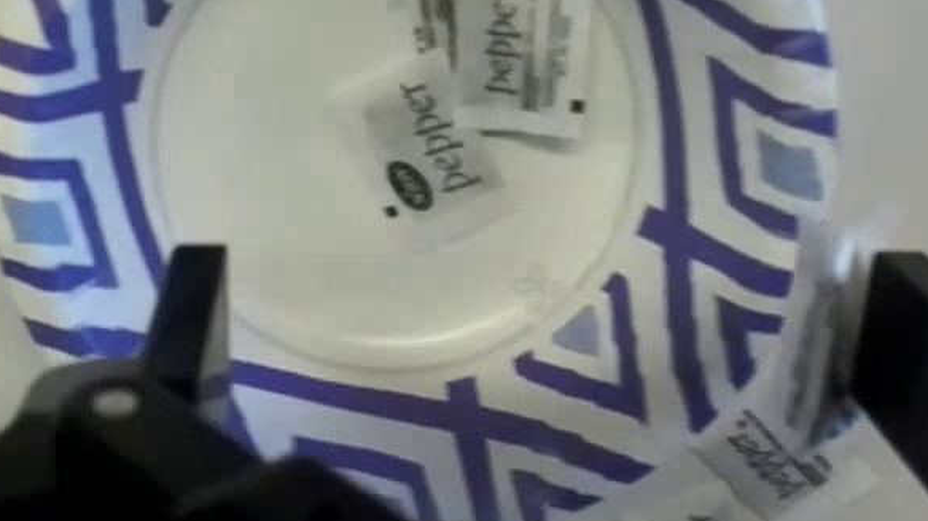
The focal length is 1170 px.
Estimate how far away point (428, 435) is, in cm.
23.5
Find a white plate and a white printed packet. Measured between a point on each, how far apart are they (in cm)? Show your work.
White plate: pixel (497, 367), depth ~ 24.4 cm
White printed packet: pixel (427, 164), depth ~ 23.7 cm
Difference in the image plane ~ 4.5 cm
Depth difference = 24.4 - 23.7 = 0.7 cm
Distance = sqrt(difference in the image plane**2 + depth difference**2) = sqrt(4.5**2 + 0.7**2) = 4.6 cm
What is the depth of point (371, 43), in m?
0.230
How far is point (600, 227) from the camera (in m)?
0.241
